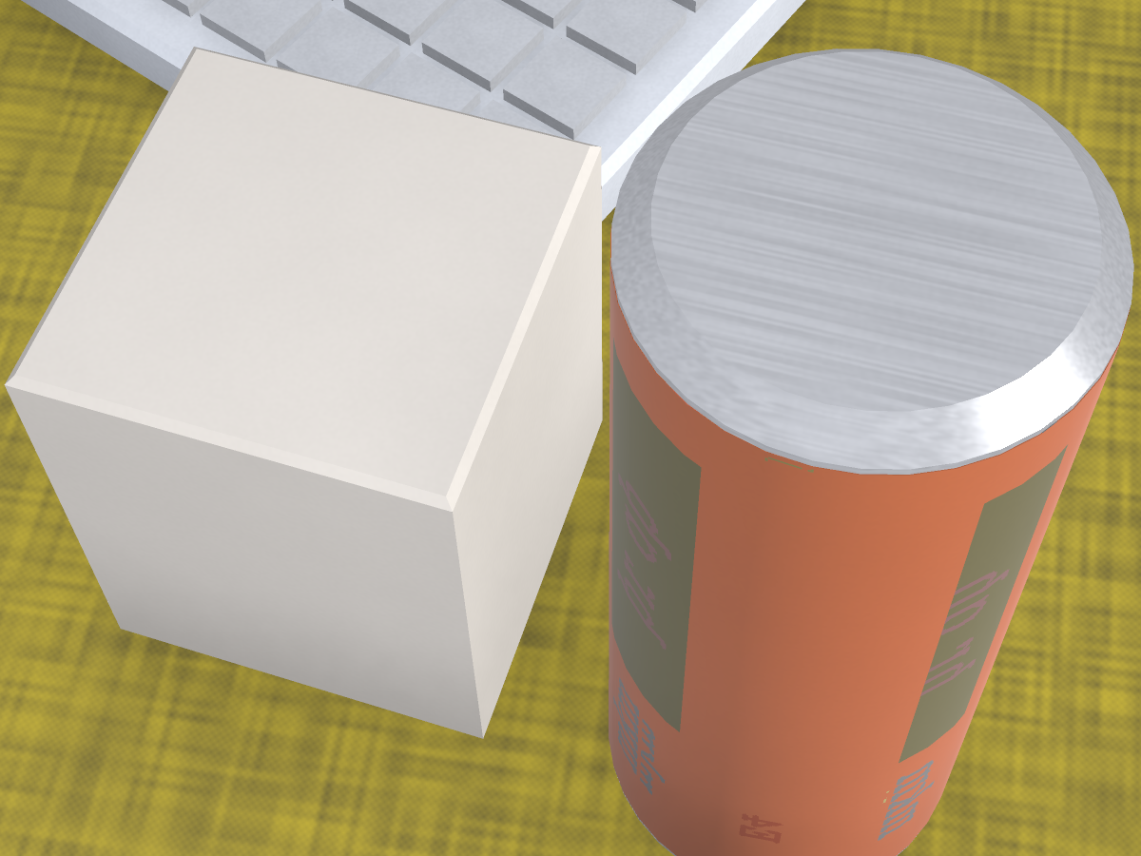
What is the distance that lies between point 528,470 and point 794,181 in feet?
0.32

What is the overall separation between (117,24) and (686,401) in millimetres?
220

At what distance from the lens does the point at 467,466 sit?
25.5cm

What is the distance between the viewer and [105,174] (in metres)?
0.38

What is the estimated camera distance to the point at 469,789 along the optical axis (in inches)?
12.28

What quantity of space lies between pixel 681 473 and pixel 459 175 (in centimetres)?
8.5

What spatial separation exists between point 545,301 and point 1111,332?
0.10 meters

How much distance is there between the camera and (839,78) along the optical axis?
0.21m

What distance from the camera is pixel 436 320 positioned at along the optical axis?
0.872ft

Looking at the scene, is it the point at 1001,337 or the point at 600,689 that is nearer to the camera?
the point at 1001,337

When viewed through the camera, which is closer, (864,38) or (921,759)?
(921,759)

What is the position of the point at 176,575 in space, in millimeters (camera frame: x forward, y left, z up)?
(299, 59, -22)

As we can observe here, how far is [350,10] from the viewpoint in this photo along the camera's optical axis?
1.239 feet

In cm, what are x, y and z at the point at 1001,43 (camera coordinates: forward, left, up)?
(39.0, -8.4, 7.5)

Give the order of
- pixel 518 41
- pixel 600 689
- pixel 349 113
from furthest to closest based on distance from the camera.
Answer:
pixel 518 41, pixel 600 689, pixel 349 113

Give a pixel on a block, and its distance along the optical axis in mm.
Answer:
(327, 383), 261 mm

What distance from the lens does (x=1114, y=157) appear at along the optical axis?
0.38m

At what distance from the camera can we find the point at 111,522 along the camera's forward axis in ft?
0.95
